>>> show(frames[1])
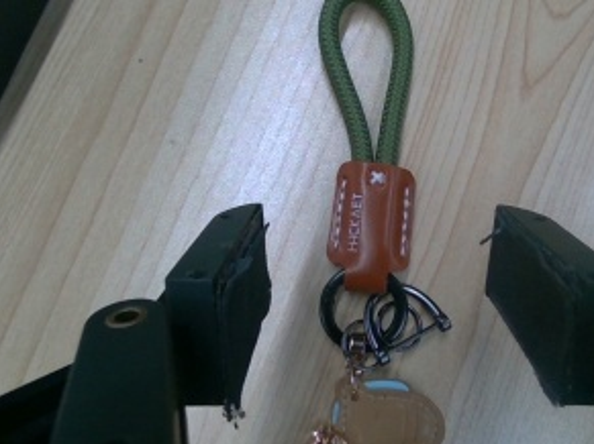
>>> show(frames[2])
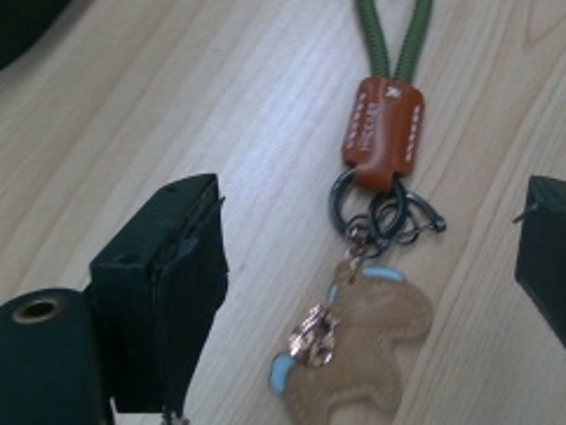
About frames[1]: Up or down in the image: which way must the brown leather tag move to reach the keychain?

down

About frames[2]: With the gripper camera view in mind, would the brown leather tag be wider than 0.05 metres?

no

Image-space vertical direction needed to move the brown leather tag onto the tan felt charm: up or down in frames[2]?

down

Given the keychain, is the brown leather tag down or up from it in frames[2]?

up

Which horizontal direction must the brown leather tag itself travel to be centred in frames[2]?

left

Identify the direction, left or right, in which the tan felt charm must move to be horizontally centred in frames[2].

left

